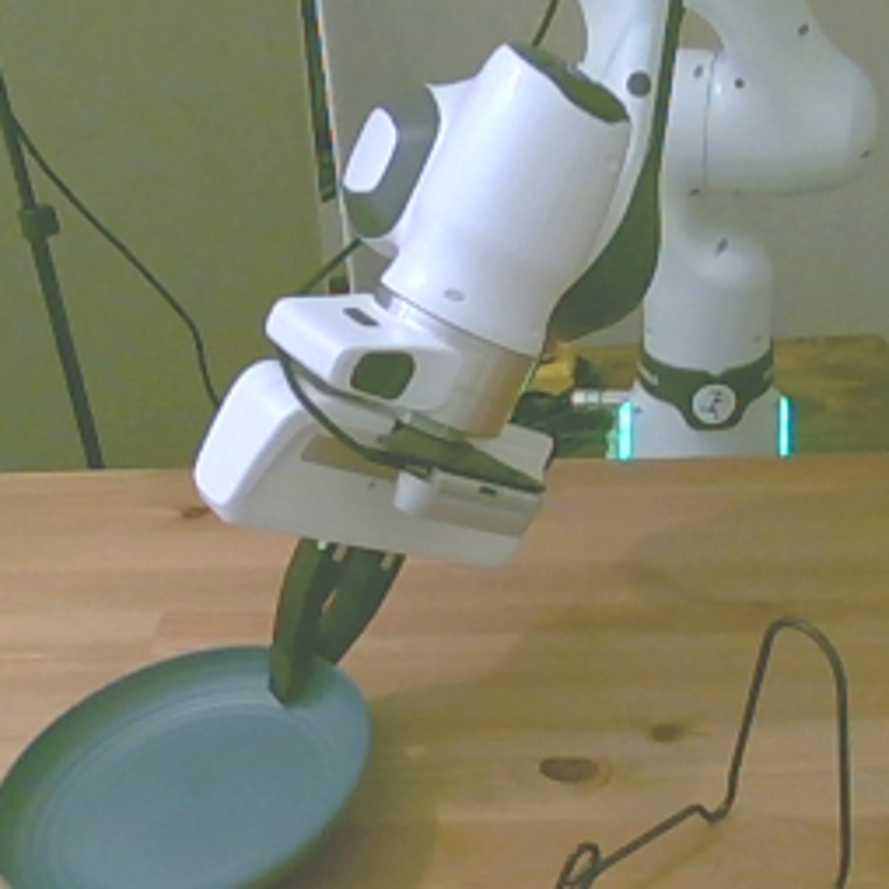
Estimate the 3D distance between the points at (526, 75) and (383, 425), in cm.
17.3
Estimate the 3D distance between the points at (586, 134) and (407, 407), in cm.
14.9
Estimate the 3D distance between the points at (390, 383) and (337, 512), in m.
0.08
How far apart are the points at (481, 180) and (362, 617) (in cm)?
23.8
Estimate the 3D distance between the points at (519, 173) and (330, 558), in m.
0.21
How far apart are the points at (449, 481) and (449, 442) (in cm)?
3.8
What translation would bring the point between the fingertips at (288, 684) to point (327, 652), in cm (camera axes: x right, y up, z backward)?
2.2, 1.7, 0.8
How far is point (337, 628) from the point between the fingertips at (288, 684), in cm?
4.3
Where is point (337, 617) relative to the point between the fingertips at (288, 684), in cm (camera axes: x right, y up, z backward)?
2.8, 3.6, 1.0
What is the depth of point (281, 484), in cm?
64.4
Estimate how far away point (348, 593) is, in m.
0.72
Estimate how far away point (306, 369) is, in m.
0.63
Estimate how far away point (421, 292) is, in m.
0.65
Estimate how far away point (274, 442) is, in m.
0.62
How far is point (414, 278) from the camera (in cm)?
64.8
